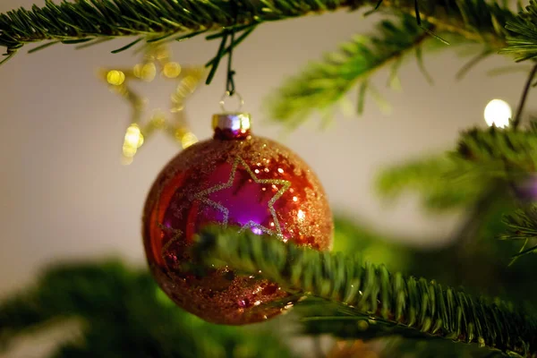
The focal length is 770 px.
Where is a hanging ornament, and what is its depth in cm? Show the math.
Location: (233, 202)
Opposite edges: (186, 310), (268, 140)
Apparent size = √((268 - 186)² + (310 - 140)²) = 189 px
True size ≈ 6.0 cm
Depth = focal length × true size / apparent size = 770 × 6.0 / 189 = 24.4 cm
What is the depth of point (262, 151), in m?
0.254
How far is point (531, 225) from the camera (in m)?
0.224
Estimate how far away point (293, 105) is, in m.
0.326
